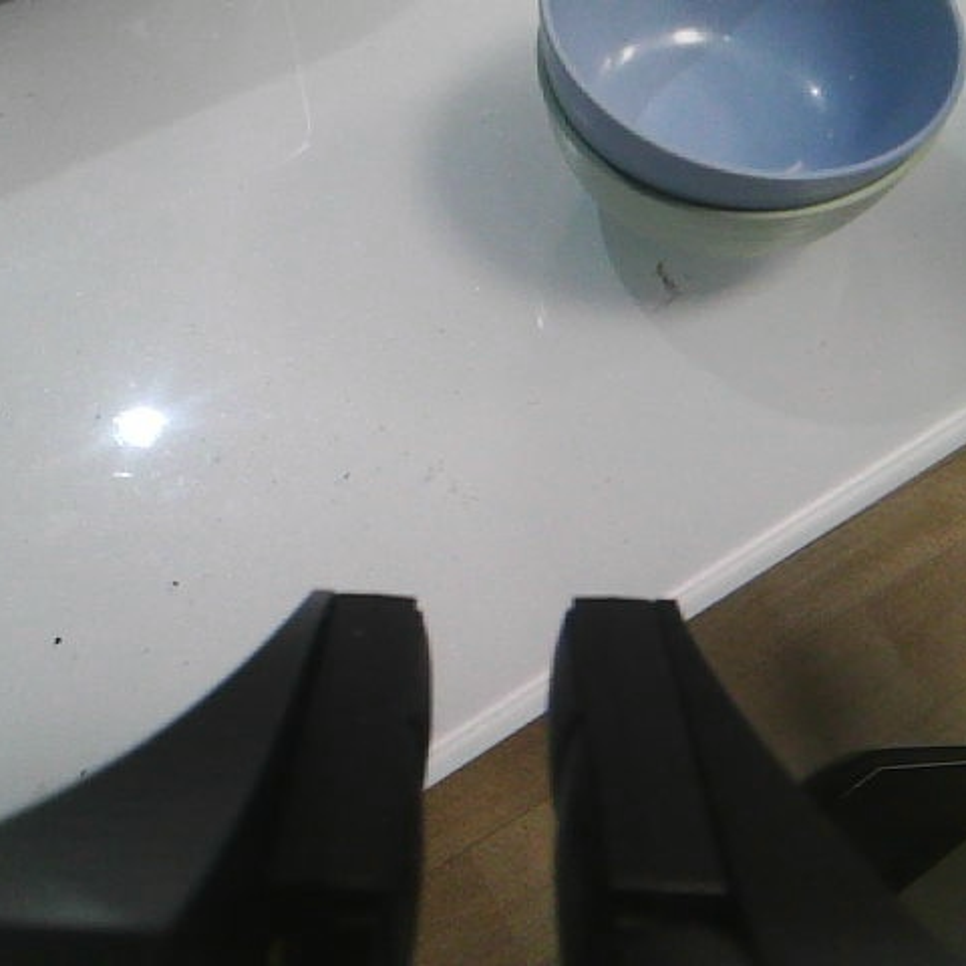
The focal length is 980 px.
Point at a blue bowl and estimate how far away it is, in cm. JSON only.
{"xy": [761, 105], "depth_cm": 36.5}
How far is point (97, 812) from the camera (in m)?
0.071
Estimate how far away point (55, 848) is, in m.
0.066
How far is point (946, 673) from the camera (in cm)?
108.1
